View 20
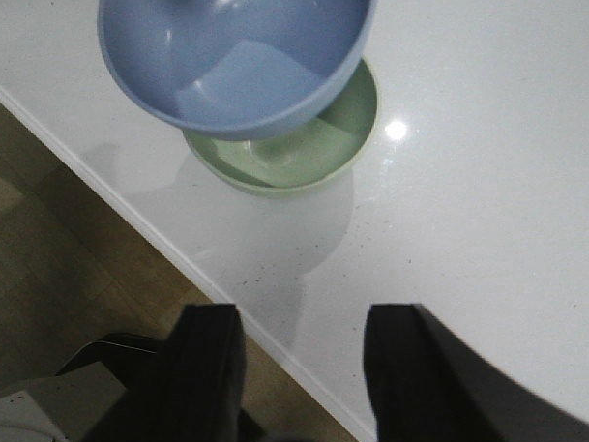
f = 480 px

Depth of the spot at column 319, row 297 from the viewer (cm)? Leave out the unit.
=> 33.0
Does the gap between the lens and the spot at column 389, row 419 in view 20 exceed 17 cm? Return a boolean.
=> false
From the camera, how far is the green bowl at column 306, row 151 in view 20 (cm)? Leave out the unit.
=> 35.4
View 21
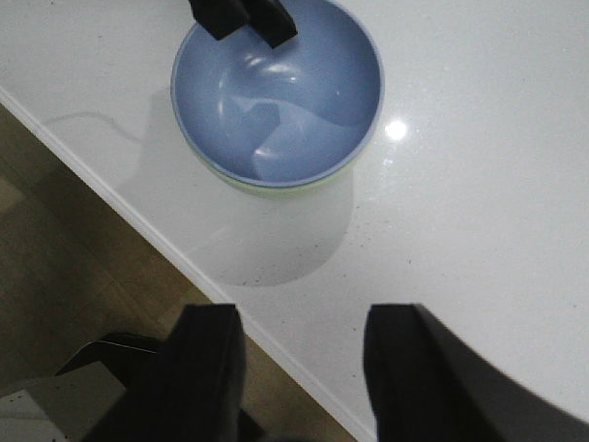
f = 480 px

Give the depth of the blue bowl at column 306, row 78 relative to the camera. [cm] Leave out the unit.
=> 35.7
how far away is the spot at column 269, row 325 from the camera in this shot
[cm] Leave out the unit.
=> 32.5
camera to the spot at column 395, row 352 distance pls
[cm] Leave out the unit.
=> 9.2
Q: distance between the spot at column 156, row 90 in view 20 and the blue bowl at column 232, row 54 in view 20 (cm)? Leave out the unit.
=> 6.1
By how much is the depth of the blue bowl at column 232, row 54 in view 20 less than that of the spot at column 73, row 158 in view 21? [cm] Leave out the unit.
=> 6.2
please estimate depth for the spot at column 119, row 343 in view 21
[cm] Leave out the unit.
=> 106.9
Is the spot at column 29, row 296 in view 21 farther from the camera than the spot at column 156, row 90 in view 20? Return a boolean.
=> true
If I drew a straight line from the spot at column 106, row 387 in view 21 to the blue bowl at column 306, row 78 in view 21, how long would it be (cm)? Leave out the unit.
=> 74.2
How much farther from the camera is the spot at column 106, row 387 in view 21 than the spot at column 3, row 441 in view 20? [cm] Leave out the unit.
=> 22.7
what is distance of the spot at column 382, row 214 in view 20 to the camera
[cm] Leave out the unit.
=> 35.1
